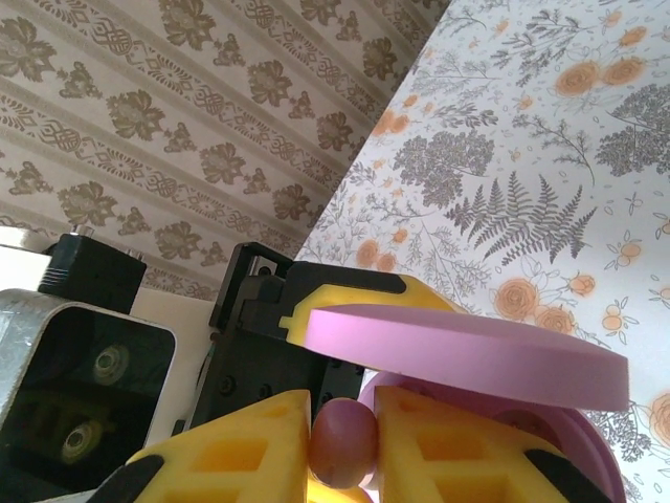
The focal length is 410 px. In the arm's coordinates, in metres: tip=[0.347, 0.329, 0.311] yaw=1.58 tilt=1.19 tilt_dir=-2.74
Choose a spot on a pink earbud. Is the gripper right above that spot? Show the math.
Pink earbud: pixel (342, 440)
Spot straight below the gripper: (650, 478)
Gap right in the picture ≈ 0.010 m (as if seen from straight overhead; perspective puts the point's pixel left of the landing spot)
Gap up in the picture ≈ -0.010 m (as if seen from straight overhead; perspective puts the point's pixel above the landing spot)
Picture right, in the arm's axes = (cos(yaw), sin(yaw)) = (cos(1.58), sin(1.58)) = (-0.009, 1.000)
Picture up, in the arm's axes = (-sin(yaw), cos(yaw)) = (-1.000, -0.009)
Move = gap right × picture right + gap up × picture up = 0.010 × (-0.009, 1.000) + (-0.010) × (-1.000, -0.009) = (0.010, 0.010) m
Goal = tip + move = (0.347, 0.329) + (0.010, 0.010) = (0.357, 0.339) m
Length of the move = √(0.010² + 0.010²) = 0.014 m
Lined up (within 0.02 m)? 0.014 < 0.02, so yes
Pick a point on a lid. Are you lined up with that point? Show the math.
Lid: pixel (471, 351)
Spot straight below the gripper: (650, 478)
Gap right in the picture ≈ 0.042 m (as if seen from straight overhead; perspective puts the point's pixel left of the landing spot)
Gap up in the picture ≈ -0.002 m
Picture right, in the arm's axes = (cos(yaw), sin(yaw)) = (cos(1.58), sin(1.58)) = (-0.009, 1.000)
Picture up, in the arm's axes = (-sin(yaw), cos(yaw)) = (-1.000, -0.009)
Move = gap right × picture right + gap up × picture up = 0.042 × (-0.009, 1.000) + (-0.002) × (-1.000, -0.009) = (0.002, 0.042) m
Goal = tip + move = (0.347, 0.329) + (0.002, 0.042) = (0.349, 0.371) m
Length of the move = √(0.002² + 0.042²) = 0.042 m
Lined up (within 0.02 m)? 0.042 ≥ 0.02, so no
